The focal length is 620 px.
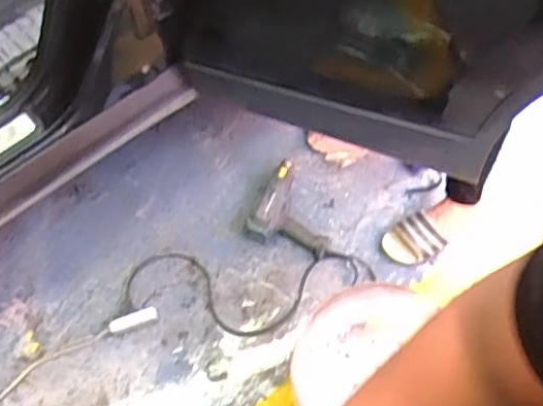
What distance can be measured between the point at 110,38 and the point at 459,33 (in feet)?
2.541

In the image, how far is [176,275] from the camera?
1.490 m

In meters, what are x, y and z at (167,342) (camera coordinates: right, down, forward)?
(-0.238, 0.321, 1.430)

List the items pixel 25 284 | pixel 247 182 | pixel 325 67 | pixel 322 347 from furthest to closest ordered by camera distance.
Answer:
pixel 247 182 → pixel 25 284 → pixel 322 347 → pixel 325 67

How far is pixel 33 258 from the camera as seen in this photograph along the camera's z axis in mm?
1510

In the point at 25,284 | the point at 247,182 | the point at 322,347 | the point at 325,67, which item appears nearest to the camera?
the point at 325,67

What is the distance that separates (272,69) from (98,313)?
714 millimetres

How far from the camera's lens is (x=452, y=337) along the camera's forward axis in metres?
0.360

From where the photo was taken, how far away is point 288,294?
147.5 centimetres

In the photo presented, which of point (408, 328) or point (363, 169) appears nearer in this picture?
point (408, 328)

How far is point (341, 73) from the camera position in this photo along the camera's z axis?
1.079m

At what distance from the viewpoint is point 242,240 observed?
1536 millimetres

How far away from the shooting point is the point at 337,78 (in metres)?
1.102

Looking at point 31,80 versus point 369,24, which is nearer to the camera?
point 31,80

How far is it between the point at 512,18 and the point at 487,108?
7.63 inches

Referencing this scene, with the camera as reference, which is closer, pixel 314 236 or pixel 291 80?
pixel 291 80

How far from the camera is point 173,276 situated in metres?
1.488

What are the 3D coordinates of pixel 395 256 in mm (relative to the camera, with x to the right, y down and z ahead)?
(301, 129, 1501)

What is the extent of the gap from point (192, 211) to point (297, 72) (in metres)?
0.579

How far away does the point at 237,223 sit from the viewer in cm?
157.1

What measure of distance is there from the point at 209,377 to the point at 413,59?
94.9cm

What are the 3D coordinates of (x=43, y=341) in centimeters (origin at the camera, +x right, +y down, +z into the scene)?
(-51.8, 31.6, 142.2)

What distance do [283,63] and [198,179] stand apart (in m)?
0.594
